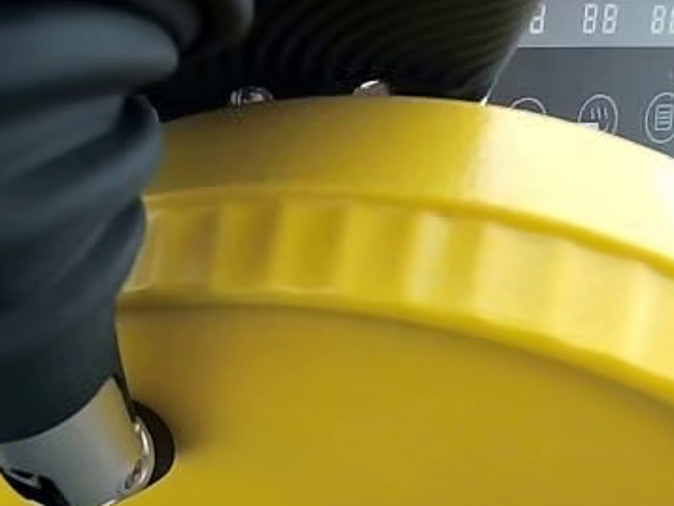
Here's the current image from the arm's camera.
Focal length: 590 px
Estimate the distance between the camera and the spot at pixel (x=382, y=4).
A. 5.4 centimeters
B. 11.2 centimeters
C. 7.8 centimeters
C.
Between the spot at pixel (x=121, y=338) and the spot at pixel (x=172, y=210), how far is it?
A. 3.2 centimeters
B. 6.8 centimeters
A.
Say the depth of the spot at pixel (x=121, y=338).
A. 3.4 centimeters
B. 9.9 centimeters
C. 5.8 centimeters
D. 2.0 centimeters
B.
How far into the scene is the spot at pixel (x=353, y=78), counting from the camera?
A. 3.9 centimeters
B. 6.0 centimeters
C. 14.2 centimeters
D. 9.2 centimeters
D.
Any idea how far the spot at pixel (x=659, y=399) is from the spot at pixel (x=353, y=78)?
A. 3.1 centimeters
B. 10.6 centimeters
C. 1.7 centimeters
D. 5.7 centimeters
D.
